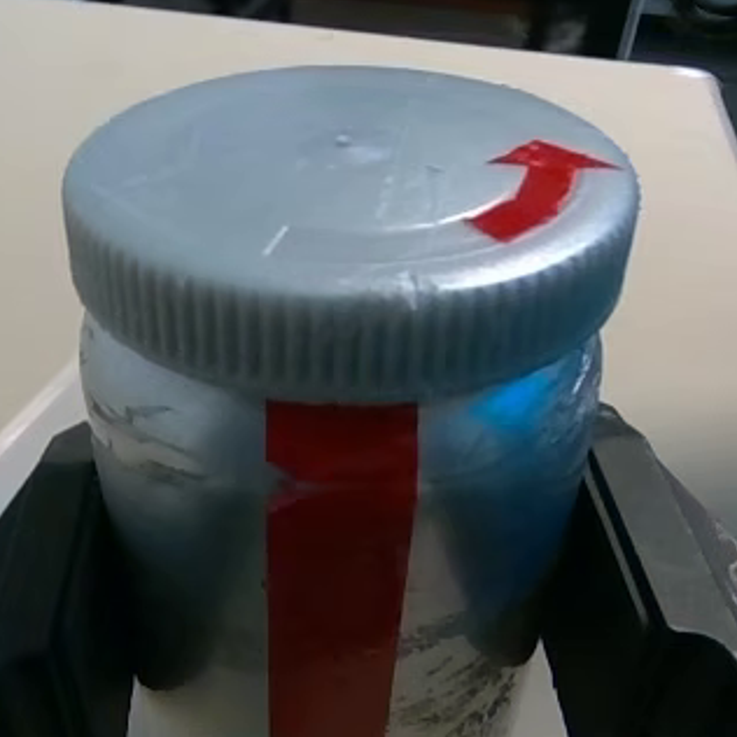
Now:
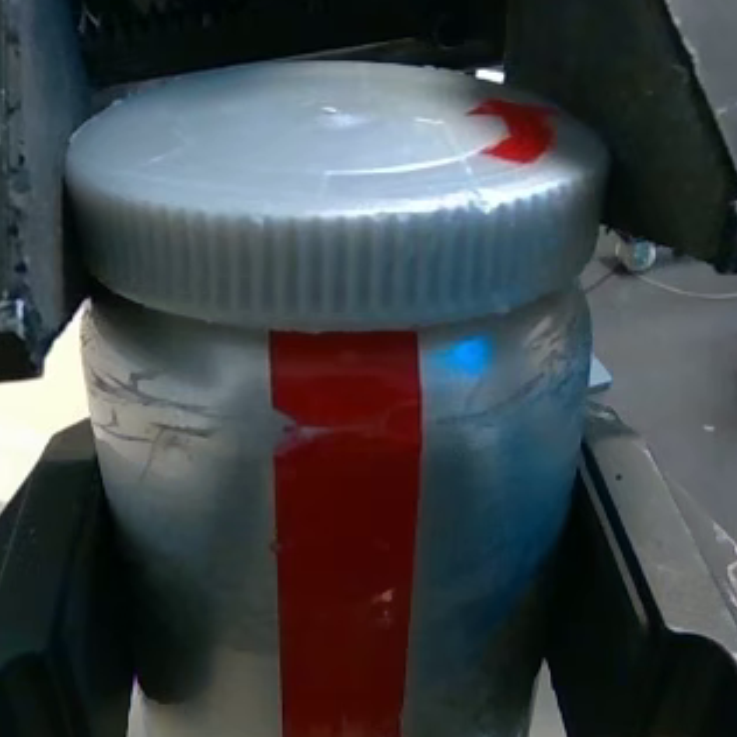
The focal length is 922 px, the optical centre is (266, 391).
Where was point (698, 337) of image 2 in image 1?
out of view
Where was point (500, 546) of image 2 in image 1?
on the gripper
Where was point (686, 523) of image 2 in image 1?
on the gripper
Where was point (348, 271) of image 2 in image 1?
moved
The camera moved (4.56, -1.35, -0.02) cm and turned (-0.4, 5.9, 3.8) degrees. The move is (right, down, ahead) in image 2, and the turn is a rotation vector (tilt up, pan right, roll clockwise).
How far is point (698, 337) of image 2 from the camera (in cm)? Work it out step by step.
Same point in image 1: out of view, so can't triangulate
Depth: about 182.0 cm
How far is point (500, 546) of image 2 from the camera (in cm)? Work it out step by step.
Same point in image 1: it moves with the camera, so can't triangulate
Depth: about 9.5 cm
